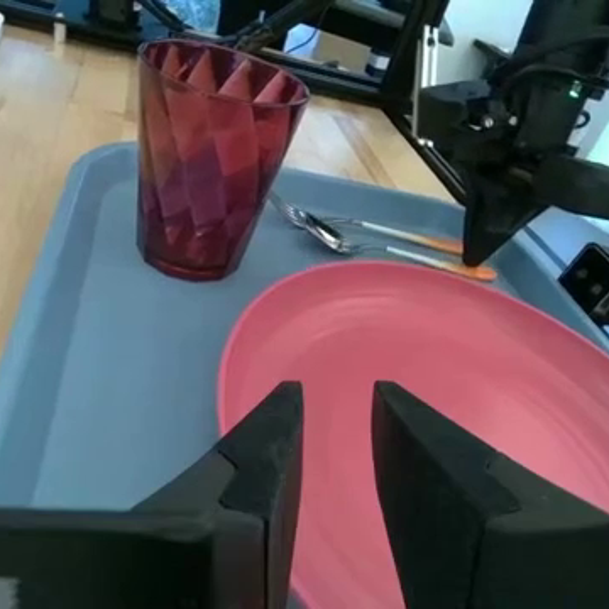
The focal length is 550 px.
the cup longest visible dimension: 133 millimetres.
width (the cup): 77 millimetres.
the cup distance from viewpoint: 260 millimetres.
the plate located at 359,322 → the cup located at 224,102 length: 148 millimetres.
